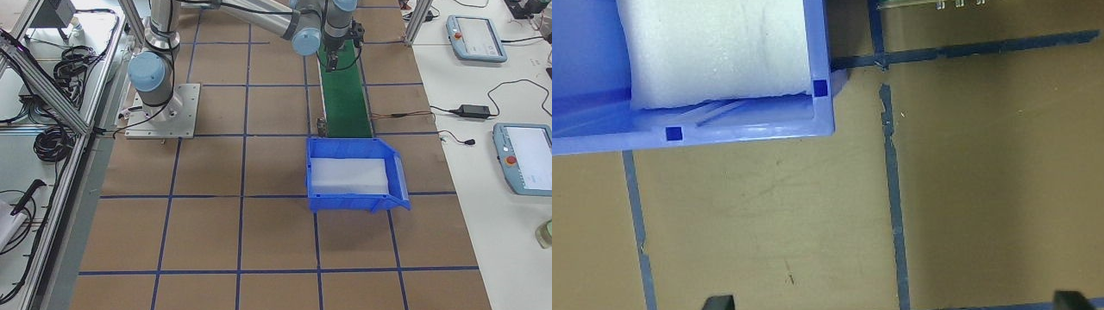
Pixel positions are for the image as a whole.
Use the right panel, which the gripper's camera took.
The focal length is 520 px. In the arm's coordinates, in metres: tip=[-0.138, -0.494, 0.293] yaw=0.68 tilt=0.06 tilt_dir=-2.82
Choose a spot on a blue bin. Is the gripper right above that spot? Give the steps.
Blue bin: pixel (555, 17)
Spot straight below the gripper: (884, 153)
Gap right in the image ≈ -0.224 m
Gap up in the image ≈ 0.114 m
Image right, in the arm's axes = (cos(yaw), sin(yaw)) = (cos(0.68), sin(0.68)) = (0.778, 0.629)
Image up, in the arm's axes = (-sin(yaw), cos(yaw)) = (-0.629, 0.778)
Move = gap right · image right + gap up · image up = -0.224 · (0.778, 0.629) + 0.114 · (-0.629, 0.778) = (-0.246, -0.052) m
New position = tip + move = (-0.138, -0.494) + (-0.246, -0.052) = (-0.384, -0.546) m
Length of the move = √((-0.246)² + (-0.052)²) = 0.251 m
Lined up (within 0.02 m)? 0.251 ≥ 0.02, so no
